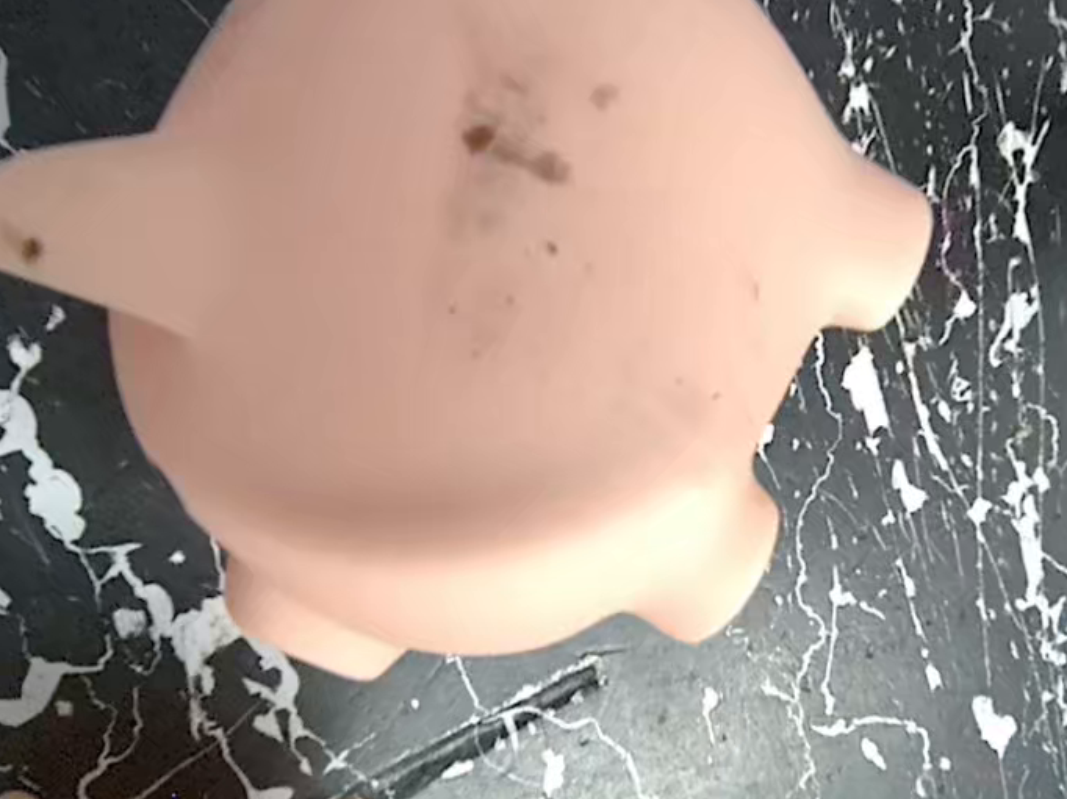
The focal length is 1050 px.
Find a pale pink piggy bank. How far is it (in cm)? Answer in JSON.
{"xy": [495, 218], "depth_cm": 12.6}
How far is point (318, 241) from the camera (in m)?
0.124
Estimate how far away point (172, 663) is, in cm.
20.5
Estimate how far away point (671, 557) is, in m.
0.144
